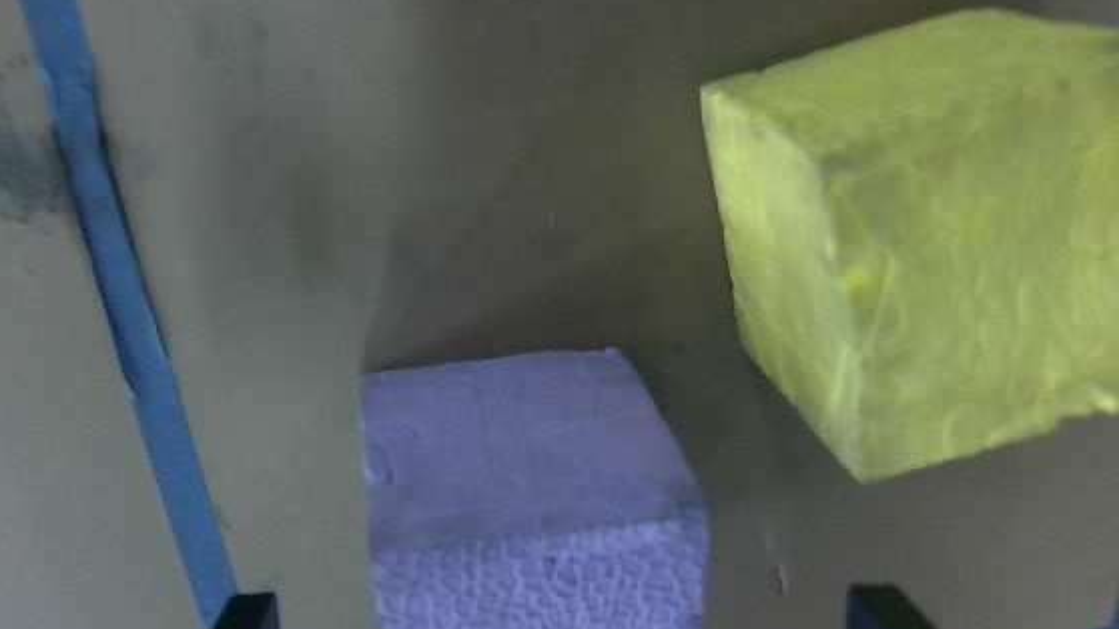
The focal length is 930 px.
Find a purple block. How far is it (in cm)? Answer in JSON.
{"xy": [528, 555], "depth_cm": 15.0}
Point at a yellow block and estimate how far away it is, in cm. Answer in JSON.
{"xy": [919, 259], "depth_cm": 14.2}
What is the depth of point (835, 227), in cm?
14.0
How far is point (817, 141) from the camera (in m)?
0.14
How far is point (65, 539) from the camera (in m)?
0.21
